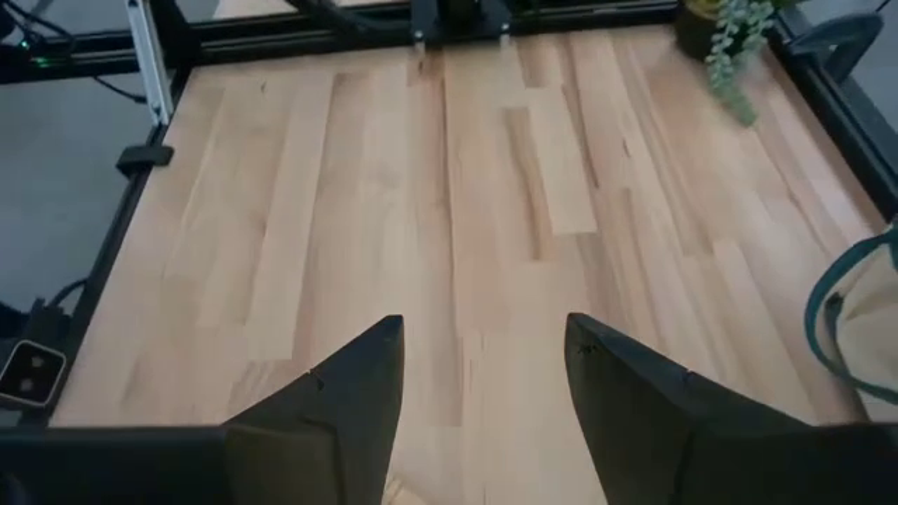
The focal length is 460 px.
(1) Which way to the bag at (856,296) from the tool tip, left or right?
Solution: right
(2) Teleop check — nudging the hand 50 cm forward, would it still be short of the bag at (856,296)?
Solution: no
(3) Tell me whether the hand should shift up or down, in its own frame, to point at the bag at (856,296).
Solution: down
